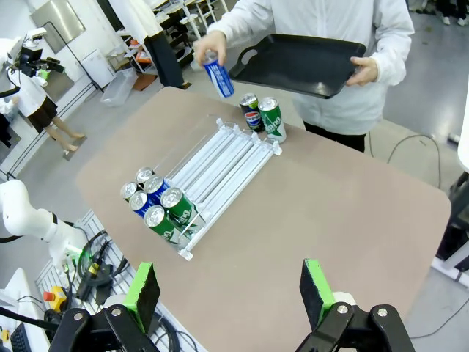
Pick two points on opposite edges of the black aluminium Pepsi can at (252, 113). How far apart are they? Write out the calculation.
Physical size ~ 12.0 cm
Opposite edges: (246, 93), (258, 132)
Size in the image = sqrt((258 - 246)**2 + (132 - 93)**2) = 41 px
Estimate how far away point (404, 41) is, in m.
0.511
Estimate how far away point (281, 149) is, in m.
0.705
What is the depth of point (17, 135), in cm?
312.1
